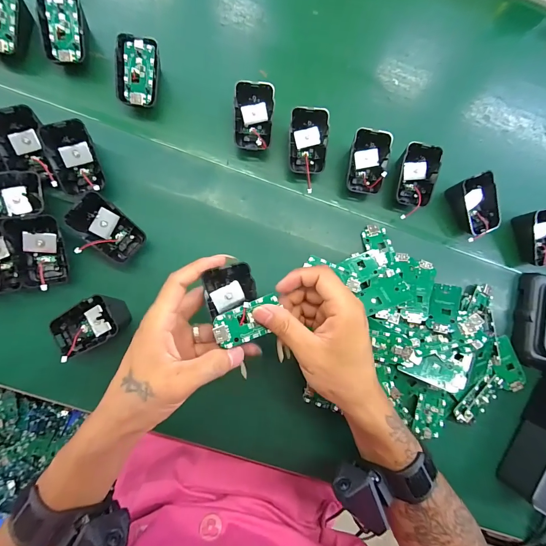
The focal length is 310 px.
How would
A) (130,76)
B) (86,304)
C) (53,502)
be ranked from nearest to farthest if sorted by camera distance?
(53,502) → (86,304) → (130,76)

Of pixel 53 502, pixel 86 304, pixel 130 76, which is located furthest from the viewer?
pixel 130 76

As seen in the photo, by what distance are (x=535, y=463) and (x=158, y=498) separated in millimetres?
416

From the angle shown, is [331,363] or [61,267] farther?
[61,267]

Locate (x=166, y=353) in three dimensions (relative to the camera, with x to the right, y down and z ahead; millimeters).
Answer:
(-82, 62, 239)

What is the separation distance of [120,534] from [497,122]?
1.995 feet

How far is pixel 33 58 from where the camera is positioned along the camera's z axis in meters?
0.356

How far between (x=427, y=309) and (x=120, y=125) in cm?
40.6

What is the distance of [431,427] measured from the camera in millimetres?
341

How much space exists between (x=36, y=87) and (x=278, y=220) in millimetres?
314

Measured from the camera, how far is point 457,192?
36.9 centimetres

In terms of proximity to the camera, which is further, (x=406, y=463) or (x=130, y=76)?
(x=130, y=76)

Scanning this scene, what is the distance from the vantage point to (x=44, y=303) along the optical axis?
0.328 m

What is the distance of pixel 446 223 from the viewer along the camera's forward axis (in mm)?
387

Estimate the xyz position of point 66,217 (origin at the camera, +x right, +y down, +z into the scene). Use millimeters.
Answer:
(-197, -54, 293)

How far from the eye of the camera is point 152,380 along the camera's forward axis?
0.749 feet

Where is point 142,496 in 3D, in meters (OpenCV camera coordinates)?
(-0.151, 0.259, 0.361)

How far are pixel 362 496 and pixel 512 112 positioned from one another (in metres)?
0.502

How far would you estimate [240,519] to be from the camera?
0.350 meters

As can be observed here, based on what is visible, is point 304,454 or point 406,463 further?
point 304,454

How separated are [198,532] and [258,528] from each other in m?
0.066

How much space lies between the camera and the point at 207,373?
0.241 m

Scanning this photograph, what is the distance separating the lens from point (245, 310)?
0.263m
